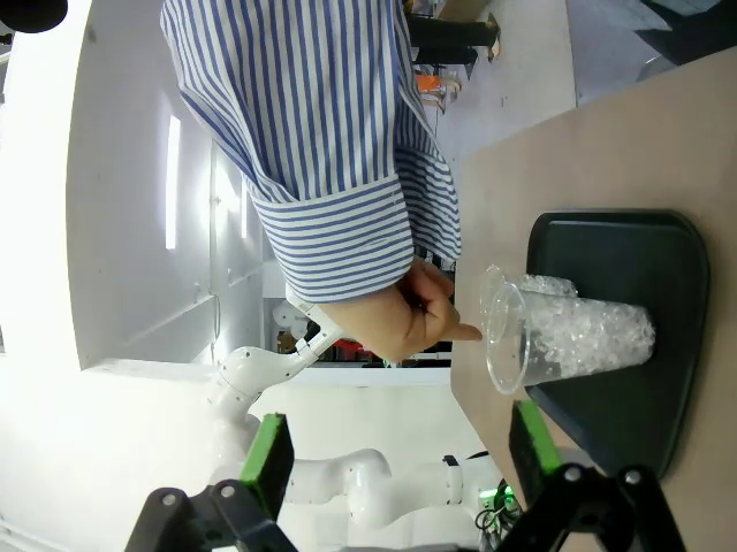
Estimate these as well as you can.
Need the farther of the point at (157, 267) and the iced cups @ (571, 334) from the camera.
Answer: The point at (157, 267)
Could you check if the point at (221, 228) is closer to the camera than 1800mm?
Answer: No
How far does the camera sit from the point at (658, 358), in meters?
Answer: 0.301m
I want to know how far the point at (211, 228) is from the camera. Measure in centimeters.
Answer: 361.5cm
